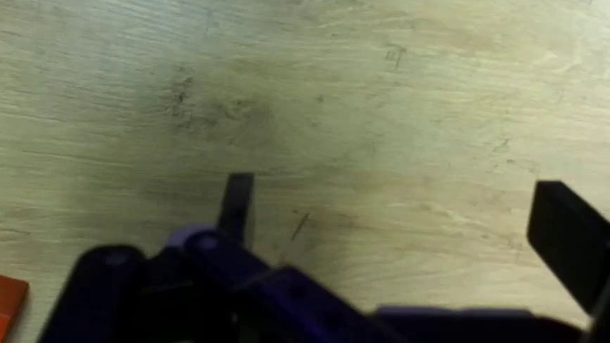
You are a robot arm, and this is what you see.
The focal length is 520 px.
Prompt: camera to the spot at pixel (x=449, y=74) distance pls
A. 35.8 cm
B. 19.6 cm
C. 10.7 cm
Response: A. 35.8 cm

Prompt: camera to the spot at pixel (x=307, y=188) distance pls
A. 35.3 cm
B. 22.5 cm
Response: A. 35.3 cm

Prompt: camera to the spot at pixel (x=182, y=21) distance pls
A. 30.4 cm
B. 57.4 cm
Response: A. 30.4 cm

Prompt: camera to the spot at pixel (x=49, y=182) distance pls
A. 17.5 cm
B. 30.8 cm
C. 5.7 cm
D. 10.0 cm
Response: B. 30.8 cm

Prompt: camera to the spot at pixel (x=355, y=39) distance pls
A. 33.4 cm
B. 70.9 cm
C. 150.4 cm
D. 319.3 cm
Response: A. 33.4 cm

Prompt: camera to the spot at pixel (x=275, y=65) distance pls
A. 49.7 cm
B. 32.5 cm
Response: B. 32.5 cm

